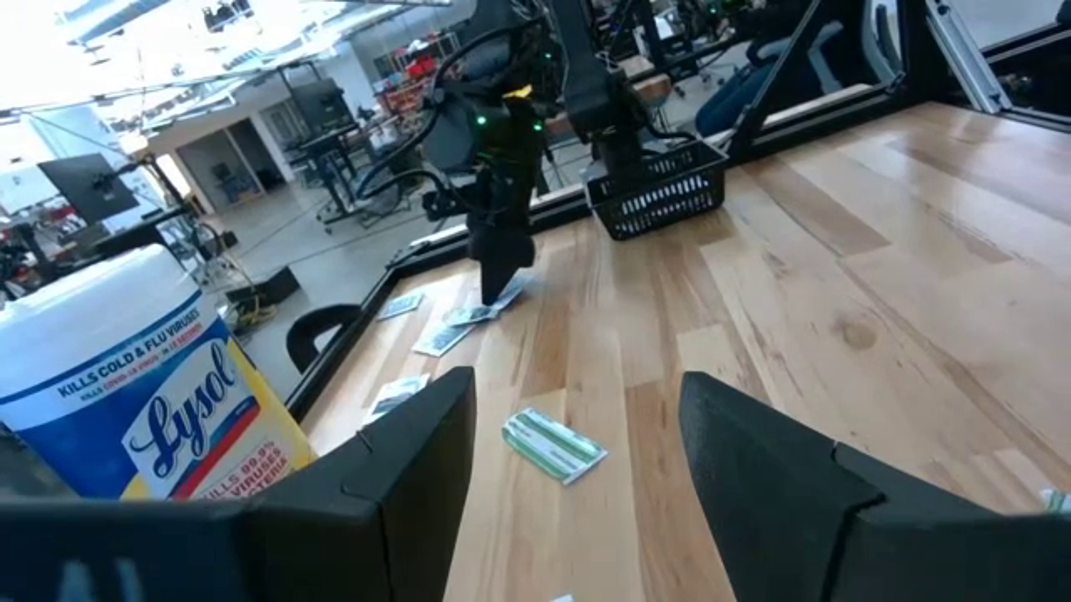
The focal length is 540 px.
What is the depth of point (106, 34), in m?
4.155
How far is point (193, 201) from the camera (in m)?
4.585
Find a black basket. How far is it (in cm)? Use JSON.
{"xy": [638, 203], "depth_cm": 64.6}
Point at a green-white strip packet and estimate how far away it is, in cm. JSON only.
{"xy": [563, 452], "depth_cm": 35.7}
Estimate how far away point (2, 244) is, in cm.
288.2
